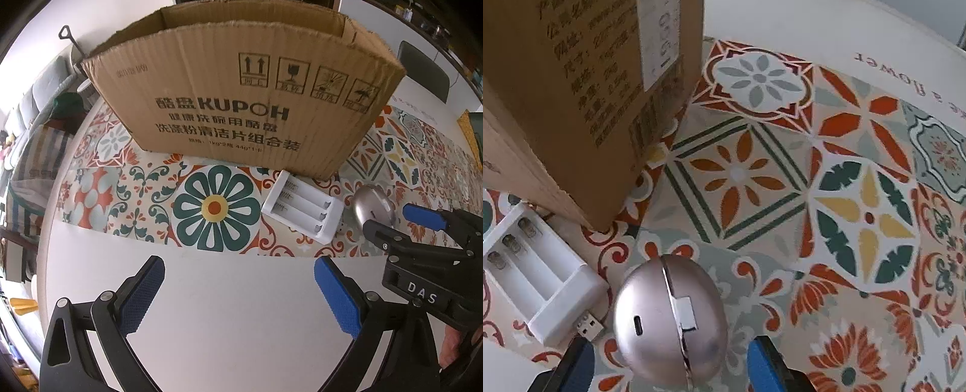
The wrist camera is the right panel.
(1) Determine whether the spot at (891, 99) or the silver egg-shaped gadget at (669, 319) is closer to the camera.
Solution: the silver egg-shaped gadget at (669, 319)
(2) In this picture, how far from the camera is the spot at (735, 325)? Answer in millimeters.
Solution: 149 millimeters
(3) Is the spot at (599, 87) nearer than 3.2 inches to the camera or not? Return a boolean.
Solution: false
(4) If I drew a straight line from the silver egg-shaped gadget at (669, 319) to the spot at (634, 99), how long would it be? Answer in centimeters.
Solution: 9.9 centimeters
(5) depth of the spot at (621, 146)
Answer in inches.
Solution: 5.5 inches
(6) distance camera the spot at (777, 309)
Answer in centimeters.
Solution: 15.5 centimeters
